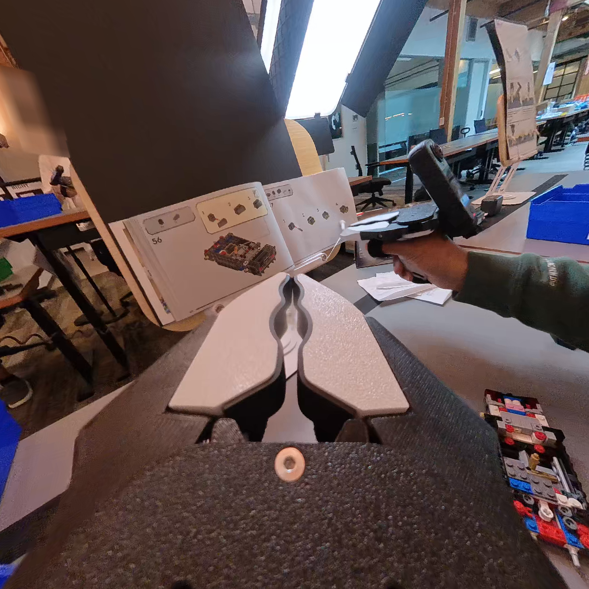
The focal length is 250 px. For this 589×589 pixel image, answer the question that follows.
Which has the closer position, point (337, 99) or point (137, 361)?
point (337, 99)

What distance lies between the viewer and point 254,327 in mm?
89

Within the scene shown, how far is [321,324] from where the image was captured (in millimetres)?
91

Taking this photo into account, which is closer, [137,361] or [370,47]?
[370,47]

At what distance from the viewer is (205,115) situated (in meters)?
0.319

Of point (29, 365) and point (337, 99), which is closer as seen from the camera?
point (337, 99)

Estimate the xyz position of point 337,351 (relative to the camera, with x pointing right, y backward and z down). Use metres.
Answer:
(0.014, -0.080, 0.018)

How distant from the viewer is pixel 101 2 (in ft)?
0.875

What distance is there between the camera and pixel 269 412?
75mm

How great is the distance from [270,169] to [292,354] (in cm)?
30.7

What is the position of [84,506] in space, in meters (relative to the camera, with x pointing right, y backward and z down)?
(-0.039, -0.046, 0.039)

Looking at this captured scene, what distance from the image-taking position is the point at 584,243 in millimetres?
599

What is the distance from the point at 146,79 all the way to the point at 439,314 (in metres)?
0.567

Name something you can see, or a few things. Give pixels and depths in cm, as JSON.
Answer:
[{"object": "booklet", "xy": [223, 242], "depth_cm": 31.0}, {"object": "part-built lego model", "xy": [538, 471], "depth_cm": 23.2}, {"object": "grey table", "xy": [446, 350], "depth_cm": 39.7}]

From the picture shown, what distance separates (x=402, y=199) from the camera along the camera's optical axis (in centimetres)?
421.8

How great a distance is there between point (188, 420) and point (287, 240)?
0.337 m

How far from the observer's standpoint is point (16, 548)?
0.870 ft

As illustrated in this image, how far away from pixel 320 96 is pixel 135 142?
39.4 cm
